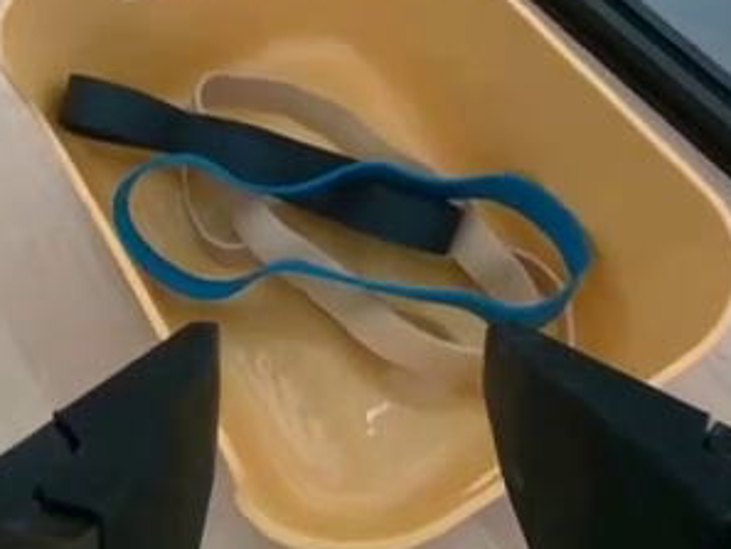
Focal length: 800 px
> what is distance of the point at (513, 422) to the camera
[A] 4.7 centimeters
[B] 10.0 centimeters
B
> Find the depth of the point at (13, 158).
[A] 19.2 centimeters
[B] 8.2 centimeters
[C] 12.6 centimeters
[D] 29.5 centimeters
D
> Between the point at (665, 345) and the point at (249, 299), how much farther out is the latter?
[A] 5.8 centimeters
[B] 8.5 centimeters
A
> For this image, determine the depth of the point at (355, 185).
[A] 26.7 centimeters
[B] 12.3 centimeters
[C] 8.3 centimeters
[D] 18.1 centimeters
A
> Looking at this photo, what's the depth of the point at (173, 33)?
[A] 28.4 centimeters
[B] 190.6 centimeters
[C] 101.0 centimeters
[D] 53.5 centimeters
A
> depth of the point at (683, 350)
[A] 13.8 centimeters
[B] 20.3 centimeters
B
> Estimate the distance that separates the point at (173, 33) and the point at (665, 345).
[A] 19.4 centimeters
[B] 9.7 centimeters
A
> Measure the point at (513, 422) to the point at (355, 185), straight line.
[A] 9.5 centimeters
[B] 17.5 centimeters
B
